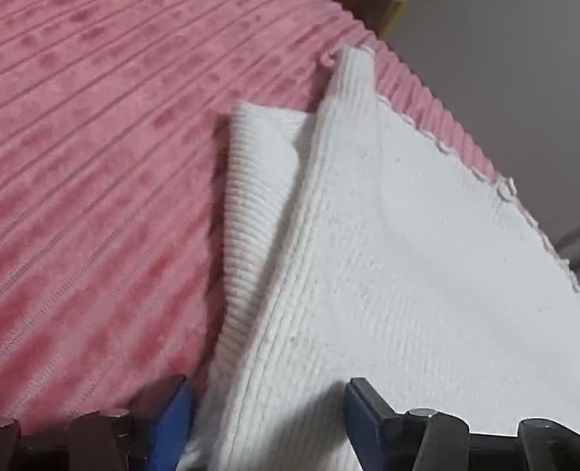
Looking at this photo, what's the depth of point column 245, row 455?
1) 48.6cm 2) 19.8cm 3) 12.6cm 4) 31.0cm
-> 3) 12.6cm
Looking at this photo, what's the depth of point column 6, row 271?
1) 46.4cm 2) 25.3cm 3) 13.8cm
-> 3) 13.8cm
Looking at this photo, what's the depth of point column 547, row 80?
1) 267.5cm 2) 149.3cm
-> 2) 149.3cm
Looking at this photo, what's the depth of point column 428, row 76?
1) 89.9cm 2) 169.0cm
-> 2) 169.0cm
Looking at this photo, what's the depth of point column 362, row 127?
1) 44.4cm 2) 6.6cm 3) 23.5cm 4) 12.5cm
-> 3) 23.5cm
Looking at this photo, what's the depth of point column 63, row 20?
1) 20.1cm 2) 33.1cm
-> 1) 20.1cm
